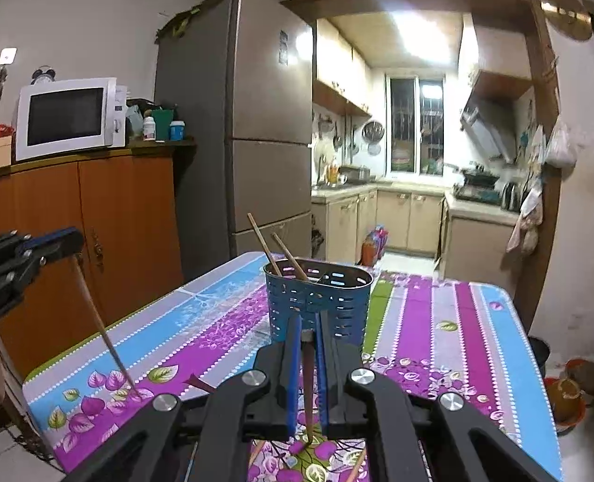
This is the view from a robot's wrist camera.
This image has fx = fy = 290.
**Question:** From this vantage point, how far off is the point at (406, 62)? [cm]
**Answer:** 272.8 centimetres

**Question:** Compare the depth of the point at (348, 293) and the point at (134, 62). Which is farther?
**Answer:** the point at (134, 62)

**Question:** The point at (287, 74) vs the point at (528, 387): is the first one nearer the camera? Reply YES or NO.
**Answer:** NO

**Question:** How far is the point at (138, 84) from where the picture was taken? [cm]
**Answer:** 112.0 centimetres

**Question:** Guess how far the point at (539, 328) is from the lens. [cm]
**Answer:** 109.9 centimetres

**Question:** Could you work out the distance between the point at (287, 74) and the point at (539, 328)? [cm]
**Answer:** 184.5 centimetres

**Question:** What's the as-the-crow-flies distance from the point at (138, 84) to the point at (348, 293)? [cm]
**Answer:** 144.4 centimetres

